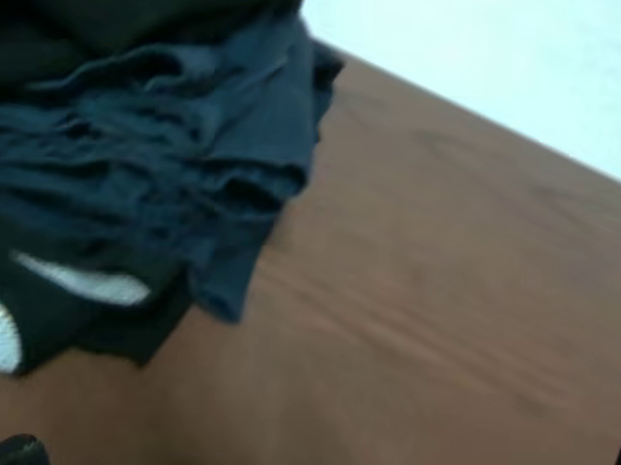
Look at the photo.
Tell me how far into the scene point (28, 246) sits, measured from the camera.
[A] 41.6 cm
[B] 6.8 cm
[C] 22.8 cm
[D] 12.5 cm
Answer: C
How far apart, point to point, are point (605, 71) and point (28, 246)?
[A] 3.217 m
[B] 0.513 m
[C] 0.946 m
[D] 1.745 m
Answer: B
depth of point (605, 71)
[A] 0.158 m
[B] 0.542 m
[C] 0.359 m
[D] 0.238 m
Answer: B
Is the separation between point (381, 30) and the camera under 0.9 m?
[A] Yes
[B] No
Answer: A
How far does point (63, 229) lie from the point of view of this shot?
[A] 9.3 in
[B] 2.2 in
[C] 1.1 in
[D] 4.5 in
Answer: A
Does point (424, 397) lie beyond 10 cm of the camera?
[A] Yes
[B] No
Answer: A
